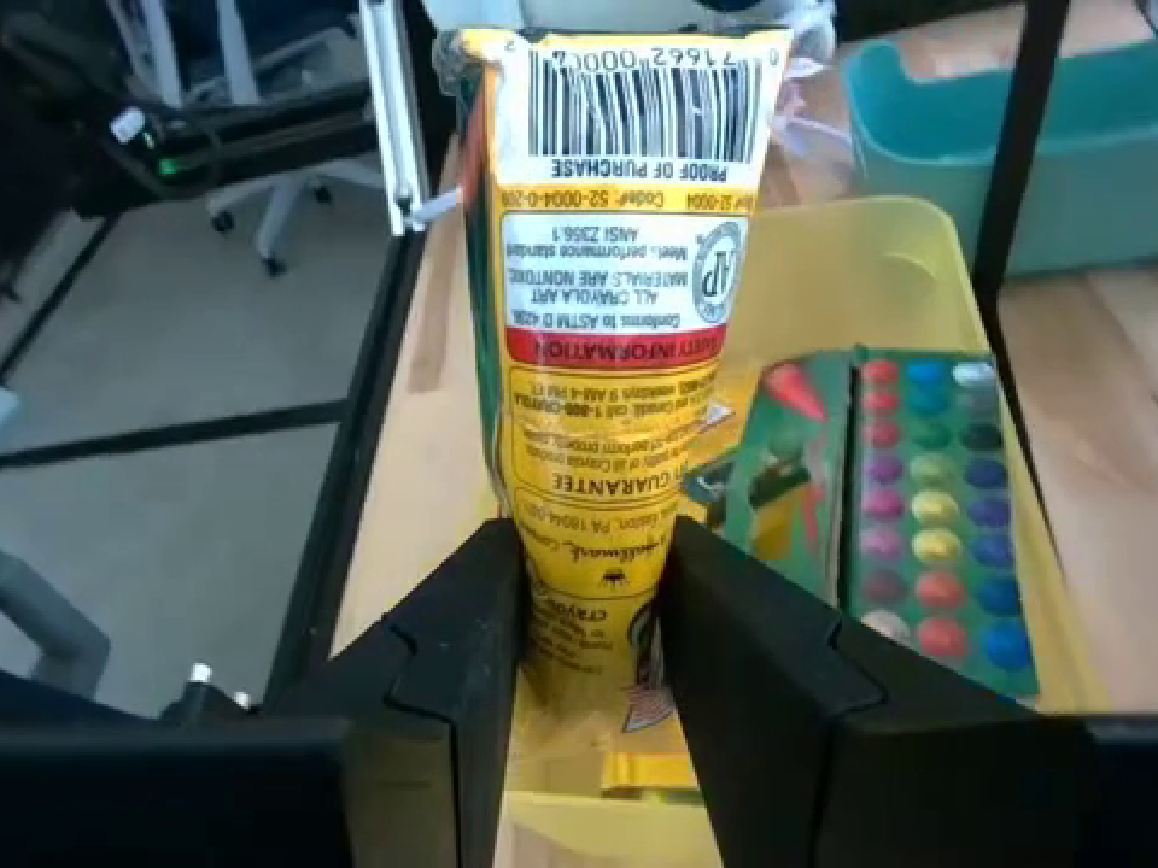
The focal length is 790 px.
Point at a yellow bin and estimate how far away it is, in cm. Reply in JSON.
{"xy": [857, 268], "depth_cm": 25.2}
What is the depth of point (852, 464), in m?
0.15
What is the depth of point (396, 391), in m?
0.34
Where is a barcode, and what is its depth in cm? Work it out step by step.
Location: (647, 109)
Edge pixels: (529, 106), (756, 111)
Size in the image = √((756 − 529)² + (111 − 106)²) = 227 px
Physical size ≈ 2.1 cm
Depth = focal length × physical size ÷ size in the image = 790 × 2.1 ÷ 227 = 7.3 cm
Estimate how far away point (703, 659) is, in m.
0.09
